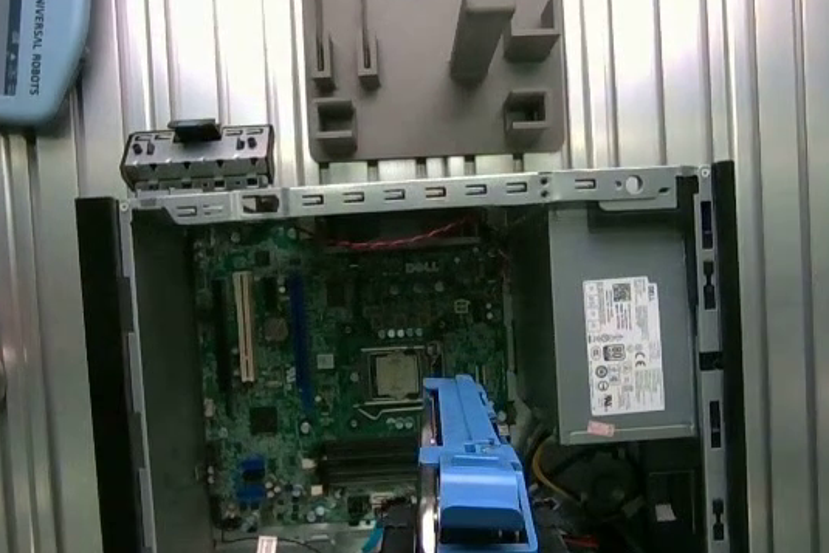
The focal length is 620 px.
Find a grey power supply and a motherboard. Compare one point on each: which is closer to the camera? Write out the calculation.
Grey power supply: at (620, 332), depth ≈ 34.9 cm
Motherboard: at (364, 364), depth ≈ 48.4 cm
Comparison: 34.9 < 48.4
Closer to the camera: grey power supply
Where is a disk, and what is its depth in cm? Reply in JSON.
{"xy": [473, 519], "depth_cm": 13.2}
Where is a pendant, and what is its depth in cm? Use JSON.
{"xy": [2, 8], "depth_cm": 46.1}
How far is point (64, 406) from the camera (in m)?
0.505
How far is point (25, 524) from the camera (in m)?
0.506
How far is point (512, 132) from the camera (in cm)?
46.8
